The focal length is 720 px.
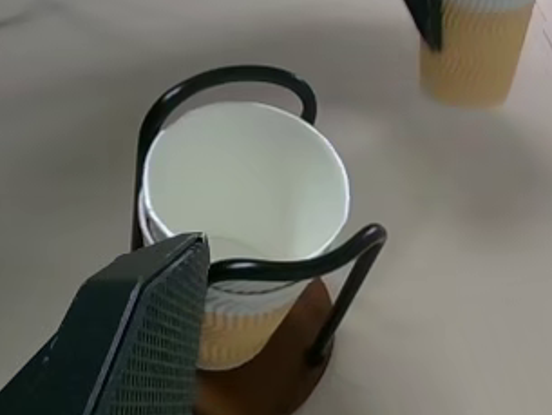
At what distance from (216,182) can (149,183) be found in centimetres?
3.4

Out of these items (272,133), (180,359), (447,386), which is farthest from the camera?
(447,386)

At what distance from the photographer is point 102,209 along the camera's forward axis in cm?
36.3

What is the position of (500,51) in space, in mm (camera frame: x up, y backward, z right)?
(84, -370, 121)

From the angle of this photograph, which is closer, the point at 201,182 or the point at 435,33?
the point at 201,182

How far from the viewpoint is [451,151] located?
1.422 feet

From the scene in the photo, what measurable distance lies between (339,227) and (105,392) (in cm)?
19.3

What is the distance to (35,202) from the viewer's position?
35.8 centimetres

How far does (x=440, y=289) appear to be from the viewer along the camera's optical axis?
0.376m

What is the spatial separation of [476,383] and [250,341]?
0.411 feet

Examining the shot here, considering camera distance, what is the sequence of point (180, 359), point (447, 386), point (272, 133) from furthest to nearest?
point (447, 386), point (272, 133), point (180, 359)

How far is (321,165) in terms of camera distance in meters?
0.268

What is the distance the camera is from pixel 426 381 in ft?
1.127

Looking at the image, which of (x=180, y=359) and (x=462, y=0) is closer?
(x=180, y=359)

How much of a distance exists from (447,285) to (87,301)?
32.0cm

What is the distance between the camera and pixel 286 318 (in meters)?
0.338

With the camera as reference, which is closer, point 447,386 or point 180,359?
point 180,359

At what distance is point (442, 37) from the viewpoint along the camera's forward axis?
0.369m

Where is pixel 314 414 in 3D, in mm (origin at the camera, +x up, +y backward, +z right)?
(-92, -323, 18)

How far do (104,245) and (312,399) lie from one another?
0.123m

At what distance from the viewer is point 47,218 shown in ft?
1.162

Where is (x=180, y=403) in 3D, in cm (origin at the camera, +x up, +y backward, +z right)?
(-2.4, -9.1, -1.2)

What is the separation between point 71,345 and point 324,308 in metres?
0.278
